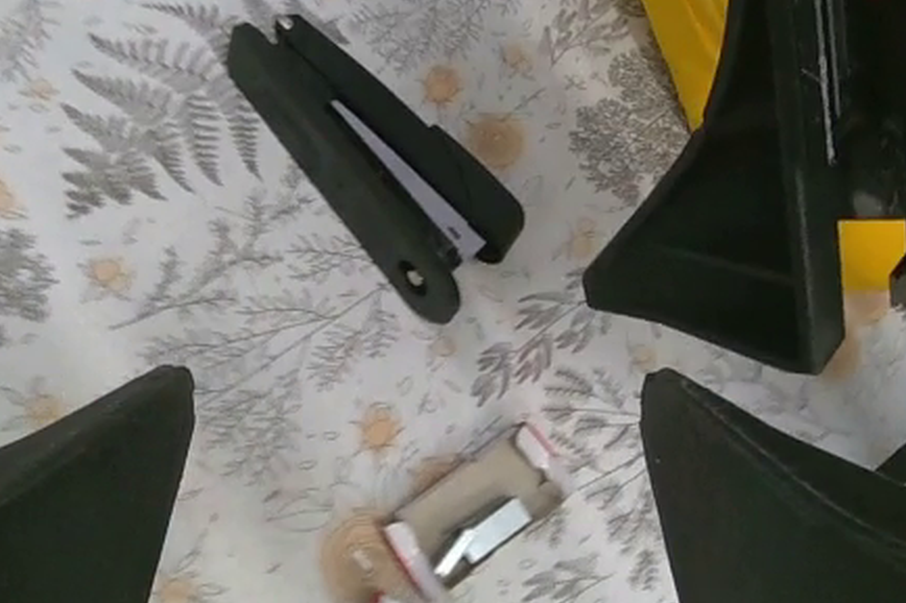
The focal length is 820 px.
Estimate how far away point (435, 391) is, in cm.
36.5
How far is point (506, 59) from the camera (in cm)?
42.3
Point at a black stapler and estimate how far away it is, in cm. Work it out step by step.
Pixel: (416, 199)
Edge pixels: (238, 27), (467, 256)
Size in the image = √((467 - 238)² + (256 - 27)²) = 324 px
True size ≈ 14.2 cm
Depth = focal length · true size / size in the image = 820 · 14.2 / 324 = 35.9 cm
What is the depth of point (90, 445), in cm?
10.6
